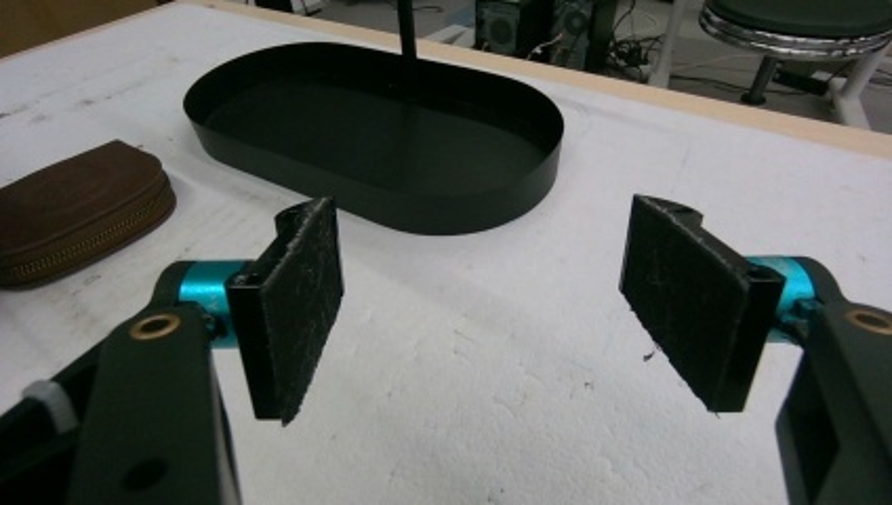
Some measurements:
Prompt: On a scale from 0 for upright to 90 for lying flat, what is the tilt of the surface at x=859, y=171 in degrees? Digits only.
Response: 90

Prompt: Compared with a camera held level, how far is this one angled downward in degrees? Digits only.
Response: 45

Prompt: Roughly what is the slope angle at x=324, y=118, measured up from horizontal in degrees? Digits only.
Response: 1

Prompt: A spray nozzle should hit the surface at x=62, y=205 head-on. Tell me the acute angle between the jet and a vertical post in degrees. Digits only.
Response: 2

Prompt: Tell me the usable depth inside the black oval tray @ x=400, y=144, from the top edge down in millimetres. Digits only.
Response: 28

